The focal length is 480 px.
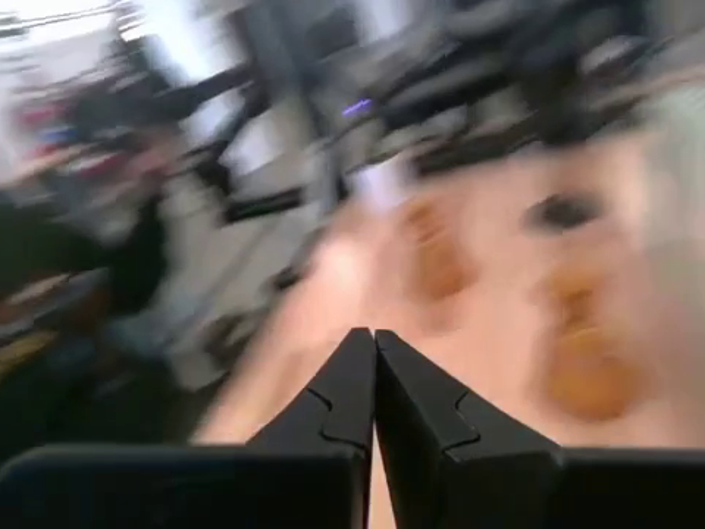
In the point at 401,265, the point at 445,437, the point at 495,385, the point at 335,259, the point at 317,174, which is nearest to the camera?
the point at 445,437

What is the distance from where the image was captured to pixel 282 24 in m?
0.72

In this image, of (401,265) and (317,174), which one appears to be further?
(317,174)

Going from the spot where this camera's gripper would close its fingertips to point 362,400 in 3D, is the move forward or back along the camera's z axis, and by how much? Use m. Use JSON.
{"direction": "back", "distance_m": 0.038}

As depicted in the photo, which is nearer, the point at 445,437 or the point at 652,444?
the point at 445,437

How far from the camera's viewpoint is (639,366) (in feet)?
1.13

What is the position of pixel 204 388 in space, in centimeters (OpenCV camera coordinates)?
(-15.8, 13.2, 50.2)

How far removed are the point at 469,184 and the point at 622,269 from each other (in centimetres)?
30.3

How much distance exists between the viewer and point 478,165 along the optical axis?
74.9 centimetres

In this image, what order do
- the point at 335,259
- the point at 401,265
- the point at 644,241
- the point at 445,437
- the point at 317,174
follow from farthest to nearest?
1. the point at 317,174
2. the point at 335,259
3. the point at 401,265
4. the point at 644,241
5. the point at 445,437

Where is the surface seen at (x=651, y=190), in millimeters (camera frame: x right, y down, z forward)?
(320, -80, 530)

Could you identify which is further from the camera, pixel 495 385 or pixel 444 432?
pixel 495 385

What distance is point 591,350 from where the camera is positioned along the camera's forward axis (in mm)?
318

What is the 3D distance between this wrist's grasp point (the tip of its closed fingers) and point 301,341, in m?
0.41

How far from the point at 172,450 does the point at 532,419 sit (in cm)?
34.5

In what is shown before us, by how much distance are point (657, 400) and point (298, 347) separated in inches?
12.37

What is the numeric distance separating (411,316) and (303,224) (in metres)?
0.37

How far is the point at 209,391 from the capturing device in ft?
1.61

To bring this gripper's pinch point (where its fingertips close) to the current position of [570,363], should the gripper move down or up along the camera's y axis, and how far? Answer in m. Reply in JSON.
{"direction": "down", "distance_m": 0.047}

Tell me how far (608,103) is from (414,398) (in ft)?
2.60

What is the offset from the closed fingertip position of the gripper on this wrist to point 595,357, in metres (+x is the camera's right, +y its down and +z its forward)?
(0.153, 0.041, 0.209)

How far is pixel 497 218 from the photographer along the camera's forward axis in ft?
1.95

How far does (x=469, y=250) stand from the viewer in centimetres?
55.3

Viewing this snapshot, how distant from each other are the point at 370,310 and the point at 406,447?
44.0 centimetres

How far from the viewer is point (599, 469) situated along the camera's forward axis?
37 millimetres

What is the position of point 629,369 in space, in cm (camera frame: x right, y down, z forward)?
(18.4, 7.0, 32.8)

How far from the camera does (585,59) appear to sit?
0.67m
